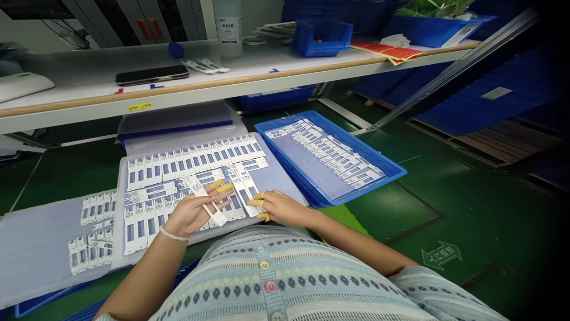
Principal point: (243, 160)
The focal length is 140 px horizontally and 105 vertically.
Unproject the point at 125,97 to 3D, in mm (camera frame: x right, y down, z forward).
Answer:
(-253, -181, 299)

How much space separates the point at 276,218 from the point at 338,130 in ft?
2.239

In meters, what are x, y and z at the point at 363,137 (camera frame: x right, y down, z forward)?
(0.792, -0.206, 0.915)

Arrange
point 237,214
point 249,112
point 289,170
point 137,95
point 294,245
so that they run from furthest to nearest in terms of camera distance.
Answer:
point 249,112, point 289,170, point 237,214, point 137,95, point 294,245

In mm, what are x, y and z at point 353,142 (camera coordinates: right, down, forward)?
(518, -116, 655)

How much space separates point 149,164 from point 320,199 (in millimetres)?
627

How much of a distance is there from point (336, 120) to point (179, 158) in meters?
1.185

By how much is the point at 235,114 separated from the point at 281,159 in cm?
36.1

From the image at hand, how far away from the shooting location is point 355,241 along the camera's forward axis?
0.831 feet

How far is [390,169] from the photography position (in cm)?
57.7

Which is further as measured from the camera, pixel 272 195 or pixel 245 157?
pixel 245 157

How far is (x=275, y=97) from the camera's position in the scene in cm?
101.5

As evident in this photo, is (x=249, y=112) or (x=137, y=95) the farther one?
(x=249, y=112)

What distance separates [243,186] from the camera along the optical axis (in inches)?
13.69

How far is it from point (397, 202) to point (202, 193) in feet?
6.750

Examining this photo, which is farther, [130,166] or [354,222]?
[354,222]

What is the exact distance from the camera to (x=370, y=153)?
61.6 centimetres

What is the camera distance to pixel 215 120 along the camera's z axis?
2.149 feet

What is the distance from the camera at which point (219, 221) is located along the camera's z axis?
0.281 m

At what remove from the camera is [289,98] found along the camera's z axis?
1053 mm

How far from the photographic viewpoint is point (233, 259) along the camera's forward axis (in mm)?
196

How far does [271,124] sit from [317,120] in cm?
26.0

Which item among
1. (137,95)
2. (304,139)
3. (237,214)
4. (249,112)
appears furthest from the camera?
(249,112)
